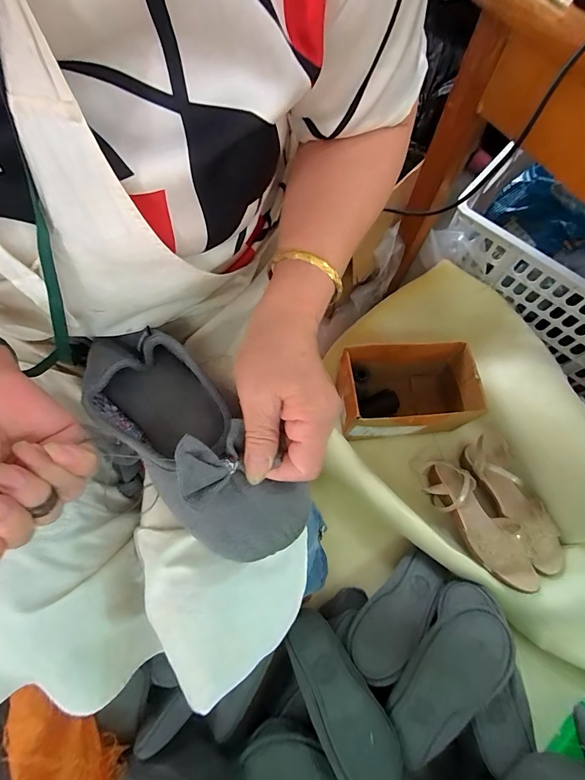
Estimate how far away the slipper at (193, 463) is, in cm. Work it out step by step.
Edge pixels: (97, 338), (285, 549)
Actual size across the view ≈ 21.6 cm
Size in pixels = √((285 - 97)² + (549 - 338)²) = 283 px
Focal length ≈ 380 px
Depth = focal length × actual size / size in pixels = 380 × 21.6 / 283 = 29.0 cm
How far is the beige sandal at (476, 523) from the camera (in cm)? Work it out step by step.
Edge pixels: (427, 465), (538, 590)
Actual size across the view ≈ 29.5 cm
Size in pixels = √((538 - 427)² + (590 - 465)²) = 167 px
Depth = focal length × actual size / size in pixels = 380 × 29.5 / 167 = 67.1 cm
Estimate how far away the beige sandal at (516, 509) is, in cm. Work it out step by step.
Edge pixels: (474, 442), (563, 570)
Actual size across the view ≈ 28.1 cm
Size in pixels = √((563 - 474)² + (570 - 442)²) = 156 px
Depth = focal length × actual size / size in pixels = 380 × 28.1 / 156 = 68.4 cm
